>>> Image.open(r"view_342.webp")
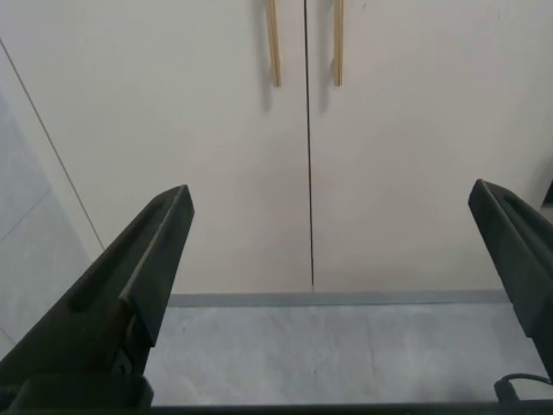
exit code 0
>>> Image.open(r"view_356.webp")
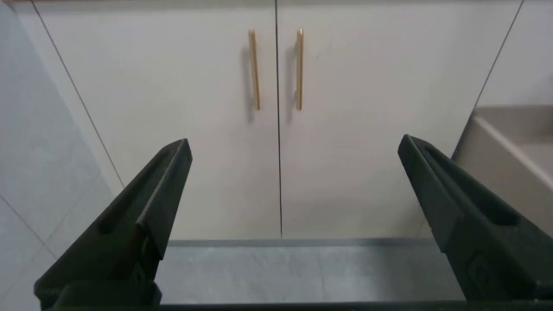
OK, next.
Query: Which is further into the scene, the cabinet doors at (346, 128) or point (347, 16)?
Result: cabinet doors at (346, 128)
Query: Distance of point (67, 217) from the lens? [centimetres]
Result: 57.2
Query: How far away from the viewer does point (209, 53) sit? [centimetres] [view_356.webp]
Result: 50.0
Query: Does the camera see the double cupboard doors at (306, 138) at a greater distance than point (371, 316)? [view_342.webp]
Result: nope
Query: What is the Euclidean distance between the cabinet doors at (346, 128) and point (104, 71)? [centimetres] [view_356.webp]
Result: 49.0
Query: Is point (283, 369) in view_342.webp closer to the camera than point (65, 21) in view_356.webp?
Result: nope
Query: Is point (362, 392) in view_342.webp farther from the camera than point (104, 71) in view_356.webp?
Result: yep
